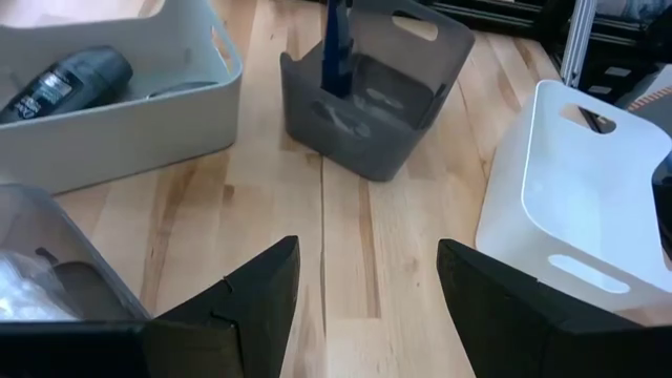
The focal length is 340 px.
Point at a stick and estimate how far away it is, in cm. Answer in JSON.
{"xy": [336, 47], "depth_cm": 29.5}
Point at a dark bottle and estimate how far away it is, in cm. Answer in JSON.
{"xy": [68, 78], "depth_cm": 27.4}
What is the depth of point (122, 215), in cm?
26.3
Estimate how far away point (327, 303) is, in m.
0.257
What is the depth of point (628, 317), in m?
0.302
